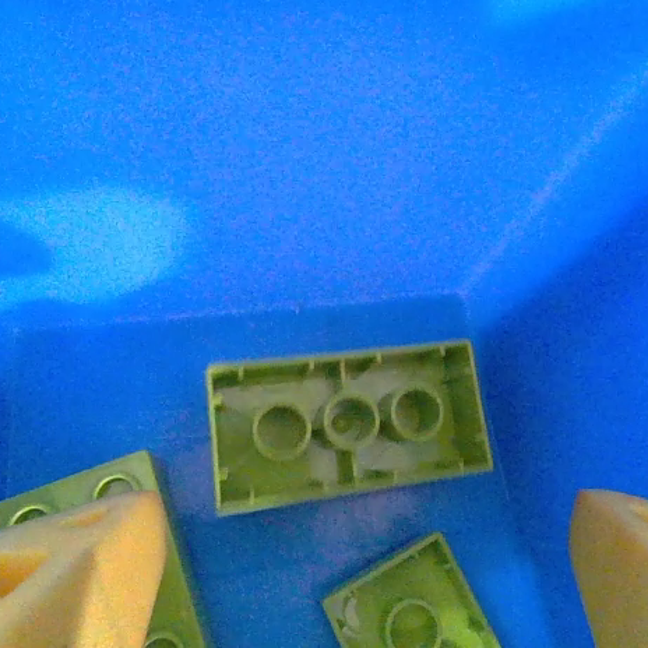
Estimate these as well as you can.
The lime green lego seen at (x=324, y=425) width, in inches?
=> Around 1.3 inches
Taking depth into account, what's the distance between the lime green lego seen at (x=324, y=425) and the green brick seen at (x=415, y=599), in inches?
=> Around 1.7 inches
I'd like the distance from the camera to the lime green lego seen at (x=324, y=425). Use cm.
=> Around 12.8 centimeters
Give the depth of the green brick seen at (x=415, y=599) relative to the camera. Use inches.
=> Around 4.8 inches
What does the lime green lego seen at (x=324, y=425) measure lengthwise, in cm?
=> Around 6.5 centimeters
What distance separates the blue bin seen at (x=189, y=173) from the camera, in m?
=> Around 0.096 meters
